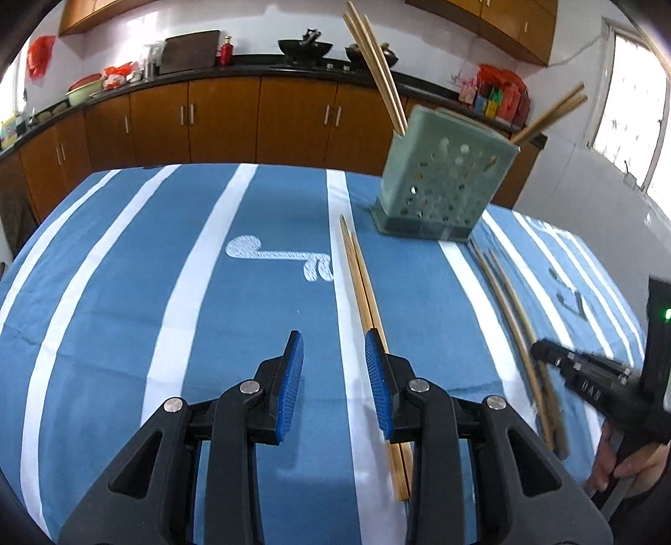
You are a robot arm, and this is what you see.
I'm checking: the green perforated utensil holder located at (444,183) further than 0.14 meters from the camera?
Yes
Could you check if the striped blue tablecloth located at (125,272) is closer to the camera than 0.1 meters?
No
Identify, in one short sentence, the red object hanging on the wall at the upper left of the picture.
It looks like a red plastic bag.
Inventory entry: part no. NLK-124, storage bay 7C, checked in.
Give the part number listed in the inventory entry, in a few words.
NLK-124
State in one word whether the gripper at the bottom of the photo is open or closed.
Open
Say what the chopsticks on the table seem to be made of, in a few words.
Wood or bamboo
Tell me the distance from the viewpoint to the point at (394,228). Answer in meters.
0.28 meters
